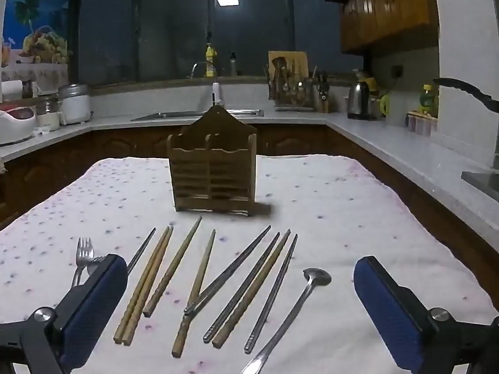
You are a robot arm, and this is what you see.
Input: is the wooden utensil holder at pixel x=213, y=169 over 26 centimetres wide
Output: no
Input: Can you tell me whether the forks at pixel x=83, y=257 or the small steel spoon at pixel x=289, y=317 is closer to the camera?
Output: the small steel spoon
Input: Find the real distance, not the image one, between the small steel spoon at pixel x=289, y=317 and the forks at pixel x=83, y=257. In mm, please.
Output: 289 millimetres
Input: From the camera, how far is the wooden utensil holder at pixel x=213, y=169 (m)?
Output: 0.468 metres
